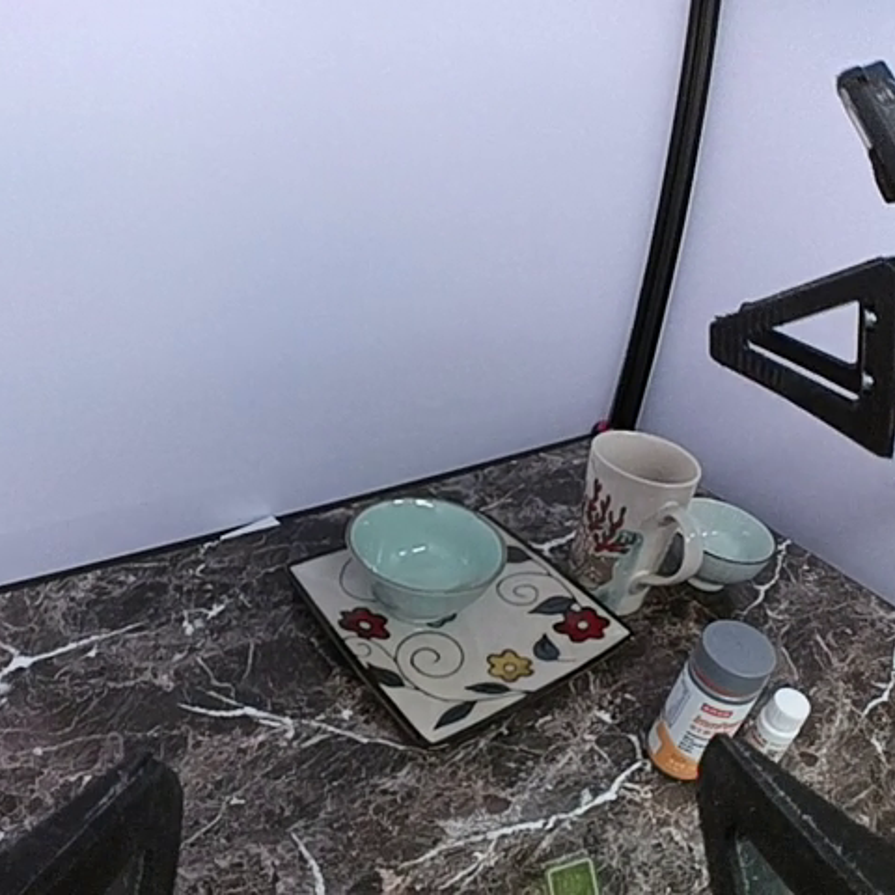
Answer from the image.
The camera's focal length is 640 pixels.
Which side of the small white cap seen at [787, 709] would you tap to send it toward the middle of the picture, left or right?
A: left
B: right
B: right
Looking from the camera, should the label 'the mug is on the right of the small white cap seen at [787, 709]' be rejected?
A: no
B: yes
B: yes
If the mug slid sideways at a constant speed, which way, right or left, would get it out of the photo later?
A: right
B: left
B: left
